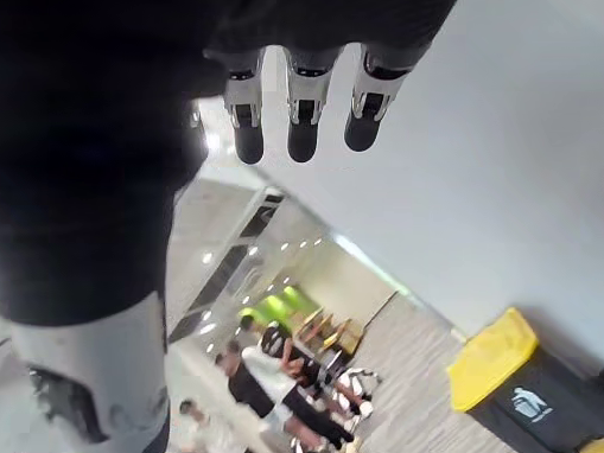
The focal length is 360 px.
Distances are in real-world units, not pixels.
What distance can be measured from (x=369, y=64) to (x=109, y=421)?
0.111m

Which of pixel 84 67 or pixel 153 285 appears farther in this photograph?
pixel 153 285

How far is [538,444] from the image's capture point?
41.90 inches

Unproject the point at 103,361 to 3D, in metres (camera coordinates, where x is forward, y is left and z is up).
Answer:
(0.060, 0.035, -0.024)

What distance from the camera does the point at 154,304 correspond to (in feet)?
0.212

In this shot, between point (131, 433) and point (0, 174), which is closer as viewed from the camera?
point (0, 174)

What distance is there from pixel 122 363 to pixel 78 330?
1.1 cm

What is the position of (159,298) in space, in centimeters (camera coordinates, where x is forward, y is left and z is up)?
(6.6, 2.7, -1.4)

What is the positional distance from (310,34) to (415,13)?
0.020 meters

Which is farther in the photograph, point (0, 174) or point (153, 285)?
point (153, 285)

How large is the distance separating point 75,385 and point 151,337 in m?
0.015

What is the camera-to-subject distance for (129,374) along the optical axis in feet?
0.210

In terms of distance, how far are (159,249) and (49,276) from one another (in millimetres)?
17

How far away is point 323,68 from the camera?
121 millimetres

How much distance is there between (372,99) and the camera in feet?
0.451

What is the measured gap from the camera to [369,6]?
0.216 feet

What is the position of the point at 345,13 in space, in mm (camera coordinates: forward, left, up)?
(66, -8, 38)

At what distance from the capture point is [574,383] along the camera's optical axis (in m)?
1.028

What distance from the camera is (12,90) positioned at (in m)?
0.039

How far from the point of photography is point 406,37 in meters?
0.078
